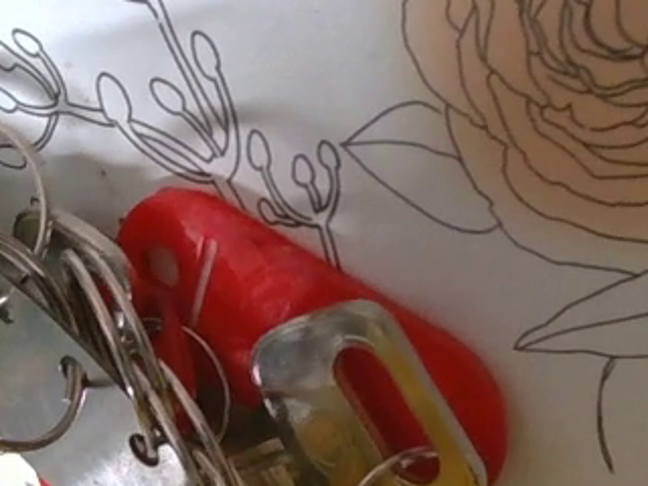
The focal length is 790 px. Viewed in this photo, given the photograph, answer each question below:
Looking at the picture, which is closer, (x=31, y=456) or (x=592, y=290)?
(x=592, y=290)

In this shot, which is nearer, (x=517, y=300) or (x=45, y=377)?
(x=517, y=300)

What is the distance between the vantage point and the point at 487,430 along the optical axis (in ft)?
0.254

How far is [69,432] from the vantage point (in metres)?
0.096

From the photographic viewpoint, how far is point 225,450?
8.6 centimetres

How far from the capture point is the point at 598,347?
71 millimetres

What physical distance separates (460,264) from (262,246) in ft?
0.068

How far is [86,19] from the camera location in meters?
0.085

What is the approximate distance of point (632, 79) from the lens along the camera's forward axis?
2.47 inches

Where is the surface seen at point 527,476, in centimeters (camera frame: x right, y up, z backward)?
(2.1, -2.4, -7.9)

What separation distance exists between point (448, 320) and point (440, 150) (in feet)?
0.055

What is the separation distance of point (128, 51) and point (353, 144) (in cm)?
2.7

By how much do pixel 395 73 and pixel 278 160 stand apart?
0.015 m

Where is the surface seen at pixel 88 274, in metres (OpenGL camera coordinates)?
(-0.027, -0.004, -0.089)

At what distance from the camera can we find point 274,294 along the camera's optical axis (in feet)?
0.263

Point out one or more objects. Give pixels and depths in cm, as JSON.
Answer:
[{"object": "silver key", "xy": [365, 424], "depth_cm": 7.5}, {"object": "red tag", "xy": [456, 393], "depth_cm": 7.6}]

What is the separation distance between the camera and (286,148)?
79mm

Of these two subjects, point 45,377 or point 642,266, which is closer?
point 642,266
